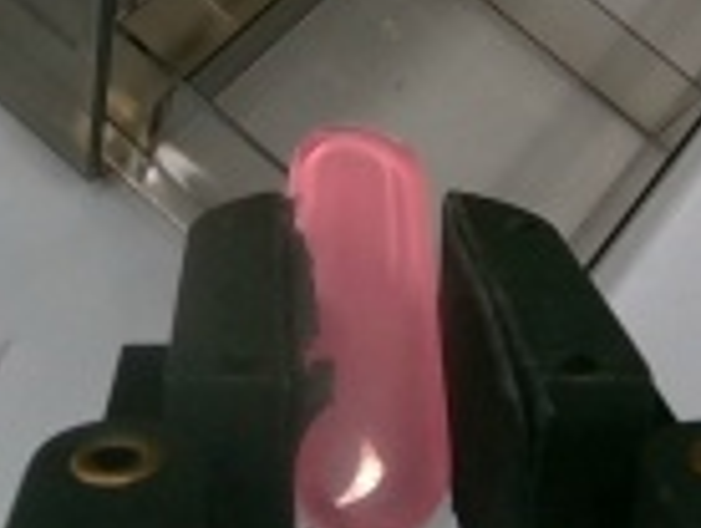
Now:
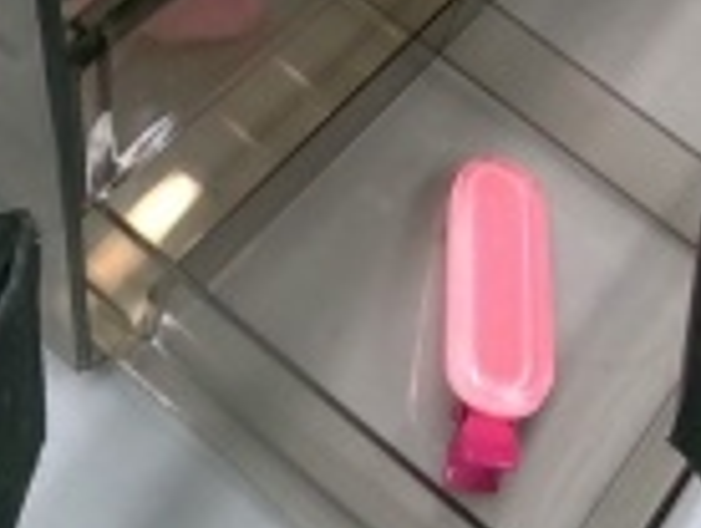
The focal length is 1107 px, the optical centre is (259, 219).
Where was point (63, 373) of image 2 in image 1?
[73, 183]
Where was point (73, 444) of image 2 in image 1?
[80, 242]
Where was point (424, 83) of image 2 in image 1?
out of view
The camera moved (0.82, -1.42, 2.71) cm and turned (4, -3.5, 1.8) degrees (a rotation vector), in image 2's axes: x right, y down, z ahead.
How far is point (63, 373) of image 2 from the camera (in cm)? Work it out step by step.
Match in image 1: (73, 183)
Lens distortion: small
With the camera's turn undone = (73, 183) rotated by (-4, 3.5, -1.8) degrees = (142, 265)
Shift in y = 265 - 373 = -108 px
Pixels from centre = 265 - 219 = 46 px
Depth = (focal length * move down - pixels from centre * move ahead) / shift = (1107 * (-1.42) - 46 * 2.71) / (-108) = (-1571.94 - 124.66) / (-108) = -1696.6 / (-108) = 15.7 cm
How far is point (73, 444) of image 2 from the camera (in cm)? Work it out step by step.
Match in image 1: (80, 242)
Lens distortion: small
With the camera's turn undone = (80, 242) rotated by (-4, 3.5, -1.8) degrees = (150, 324)
Shift in y = 324 - 444 = -120 px
Pixels from centre = 324 - 219 = 105 px
Depth = (focal length * move down - pixels from centre * move ahead) / shift = (1107 * (-1.42) - 105 * 2.71) / (-120) = (-1571.94 - 284.55) / (-120) = -1856.49 / (-120) = 15.5 cm
